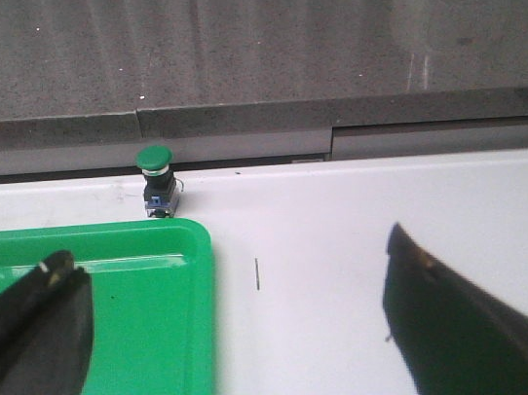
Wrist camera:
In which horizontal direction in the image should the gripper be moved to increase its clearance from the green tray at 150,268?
right

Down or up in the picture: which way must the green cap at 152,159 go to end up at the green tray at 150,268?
down

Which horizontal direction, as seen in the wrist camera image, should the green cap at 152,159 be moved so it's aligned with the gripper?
right

